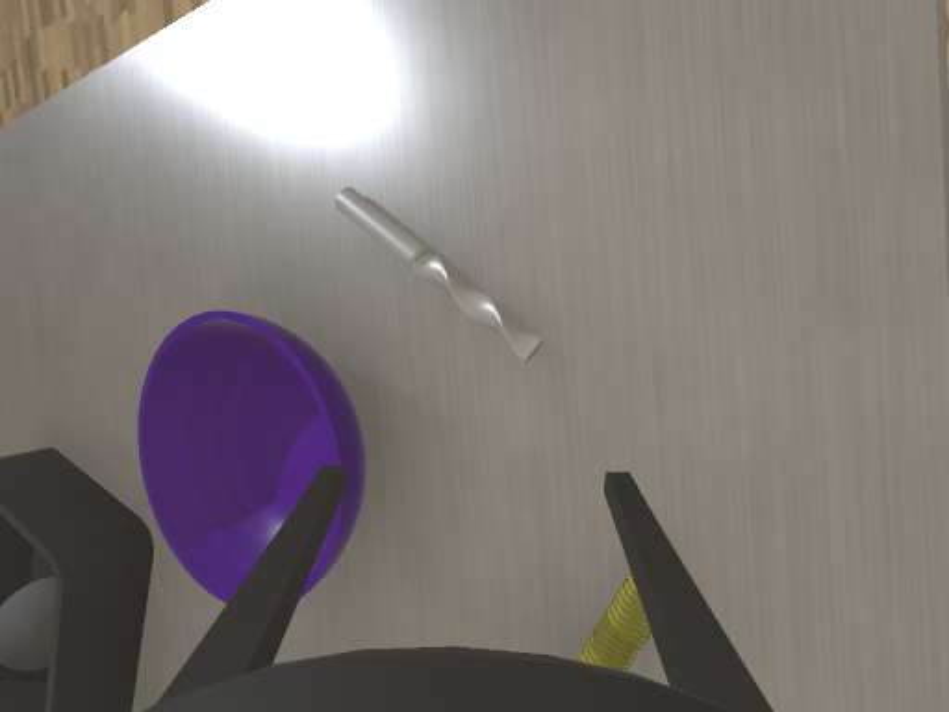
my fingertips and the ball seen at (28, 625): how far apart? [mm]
262
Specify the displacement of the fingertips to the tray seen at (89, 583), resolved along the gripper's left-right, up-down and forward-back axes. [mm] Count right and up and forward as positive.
-176, -106, 64
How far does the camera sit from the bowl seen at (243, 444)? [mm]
203
